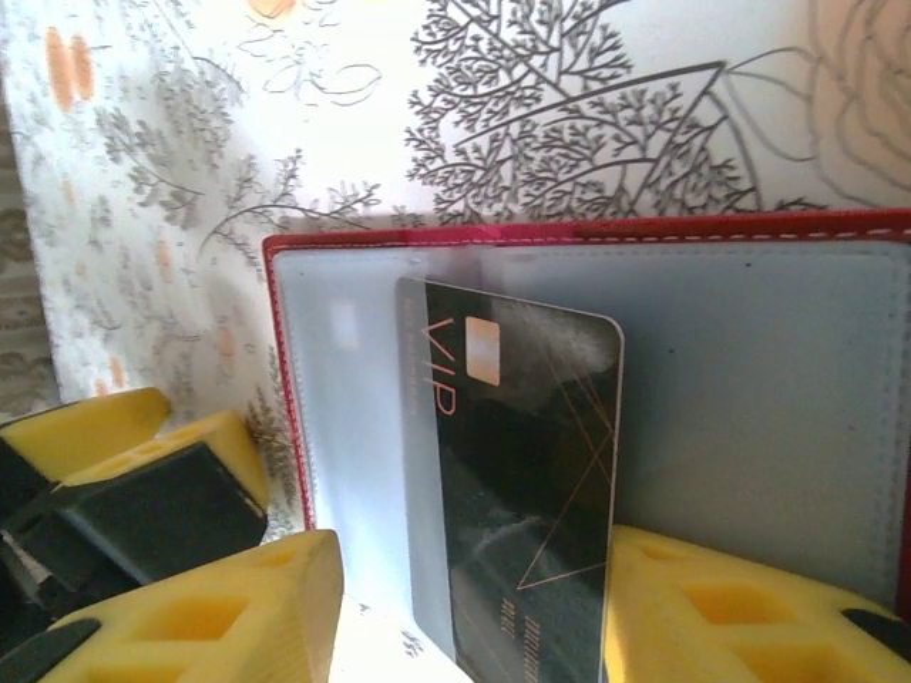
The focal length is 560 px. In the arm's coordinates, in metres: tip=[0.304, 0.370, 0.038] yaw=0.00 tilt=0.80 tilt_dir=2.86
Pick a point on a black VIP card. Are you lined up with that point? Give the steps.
Black VIP card: at (527, 456)
Going straight down, the gripper lands at: (512, 524)
Error right in the picture ≈ 0.003 m
Error up in the picture ≈ 0.015 m
Picture right, in the arm's axes = (cos(yaw), sin(yaw)) = (cos(0.00), sin(0.00)) = (1.000, 0.000)
Picture up, in the arm's axes = (-sin(yaw), cos(yaw)) = (0.000, 1.000)
Move = error right · picture right + error up · picture up = 0.003 · (1.000, 0.000) + 0.015 · (0.000, 1.000) = (0.003, 0.015) m
New position = tip + move = (0.304, 0.370) + (0.003, 0.015) = (0.307, 0.385) m
Distance to move = √(0.003² + 0.015²) = 0.015 m
Lined up (within 0.02 m)? 0.015 < 0.02, so yes
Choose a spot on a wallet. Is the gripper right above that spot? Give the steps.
Wallet: at (769, 370)
Going straight down, the gripper lands at: (512, 524)
Error right in the picture ≈ 0.037 m
Error up in the picture ≈ 0.035 m
Picture right, in the arm's axes = (cos(yaw), sin(yaw)) = (cos(0.00), sin(0.00)) = (1.000, 0.000)
Picture up, in the arm's axes = (-sin(yaw), cos(yaw)) = (0.000, 1.000)
Move = error right · picture right + error up · picture up = 0.037 · (1.000, 0.000) + 0.035 · (0.000, 1.000) = (0.037, 0.035) m
New position = tip + move = (0.304, 0.370) + (0.037, 0.035) = (0.341, 0.405) m
Distance to move = √(0.037² + 0.035²) = 0.051 m
Lined up (within 0.02 m)? 0.051 ≥ 0.02, so no
